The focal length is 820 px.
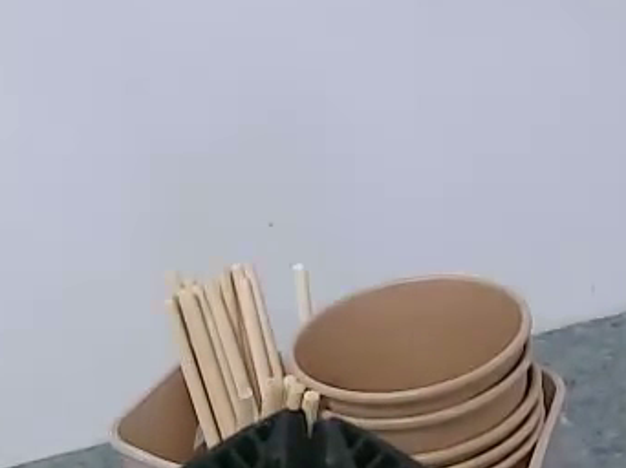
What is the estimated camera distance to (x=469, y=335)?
273mm

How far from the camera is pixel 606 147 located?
575mm

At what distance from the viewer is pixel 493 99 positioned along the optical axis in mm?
544

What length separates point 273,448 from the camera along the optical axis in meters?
0.12

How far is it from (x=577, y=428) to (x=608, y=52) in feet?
0.83

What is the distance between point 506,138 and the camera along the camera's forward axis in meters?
0.56

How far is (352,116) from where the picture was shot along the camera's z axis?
1.732ft

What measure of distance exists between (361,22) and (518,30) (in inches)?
4.15

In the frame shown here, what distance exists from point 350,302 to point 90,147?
10.96 inches

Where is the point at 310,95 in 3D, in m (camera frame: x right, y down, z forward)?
(-0.001, -0.086, 0.518)

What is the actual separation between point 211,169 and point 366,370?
10.66 inches

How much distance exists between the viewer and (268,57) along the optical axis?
504 mm

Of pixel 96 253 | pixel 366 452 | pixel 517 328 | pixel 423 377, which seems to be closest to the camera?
pixel 366 452

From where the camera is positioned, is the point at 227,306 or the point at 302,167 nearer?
the point at 227,306

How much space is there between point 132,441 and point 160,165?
0.26 m

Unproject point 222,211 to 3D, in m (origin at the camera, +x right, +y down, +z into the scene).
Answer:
(-0.057, -0.014, 0.532)

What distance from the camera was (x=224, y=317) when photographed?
306mm

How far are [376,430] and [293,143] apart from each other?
324 millimetres

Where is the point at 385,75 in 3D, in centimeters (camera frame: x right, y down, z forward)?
(4.6, -10.0, 52.3)

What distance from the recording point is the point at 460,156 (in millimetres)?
554

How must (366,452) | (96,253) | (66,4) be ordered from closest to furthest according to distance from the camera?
(366,452), (66,4), (96,253)

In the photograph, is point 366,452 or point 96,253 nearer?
point 366,452
